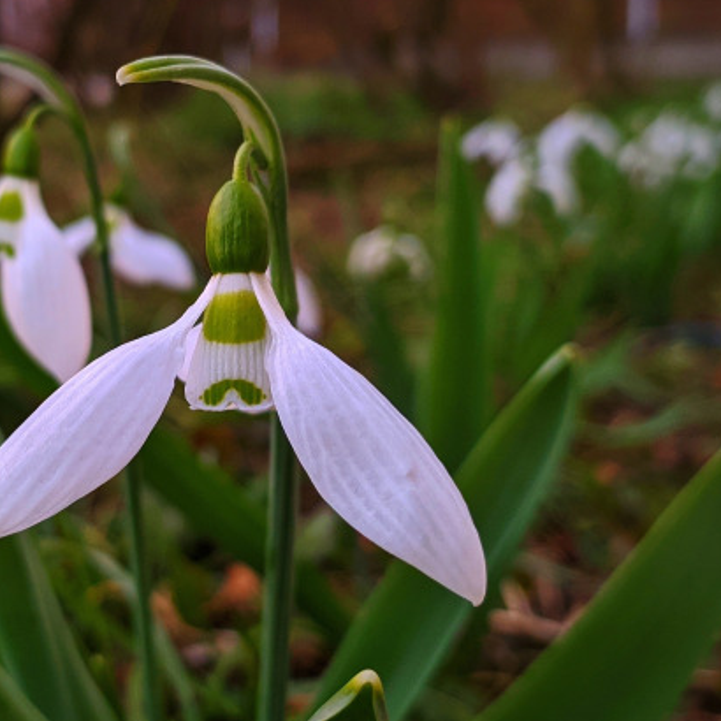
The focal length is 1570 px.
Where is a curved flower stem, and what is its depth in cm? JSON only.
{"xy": [111, 320], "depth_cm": 13.8}
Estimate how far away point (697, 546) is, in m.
0.121
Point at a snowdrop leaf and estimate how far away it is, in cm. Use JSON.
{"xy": [27, 598], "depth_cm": 12.6}
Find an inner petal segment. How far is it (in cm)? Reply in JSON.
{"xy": [229, 352], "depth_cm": 10.5}
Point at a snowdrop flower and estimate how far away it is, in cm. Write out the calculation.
Location: (233, 378)
Opposite edges: (48, 400), (428, 447)
Size in pixels = sqrt((428 - 48)**2 + (447 - 400)**2) = 383 px
Actual size ~ 2.4 cm
Depth = focal length * actual size / size in pixels = 1570 * 2.4 / 383 = 9.8 cm
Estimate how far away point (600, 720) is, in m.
0.122
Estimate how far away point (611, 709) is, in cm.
12.2
